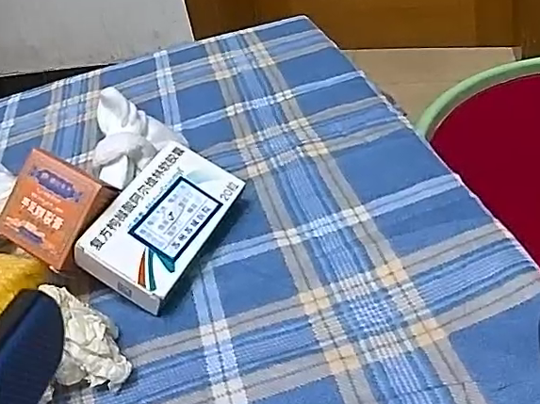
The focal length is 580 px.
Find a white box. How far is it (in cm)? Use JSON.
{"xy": [157, 224], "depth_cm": 27.7}
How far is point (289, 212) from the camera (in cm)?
31.3
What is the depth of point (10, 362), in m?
0.084
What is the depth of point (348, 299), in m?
0.252
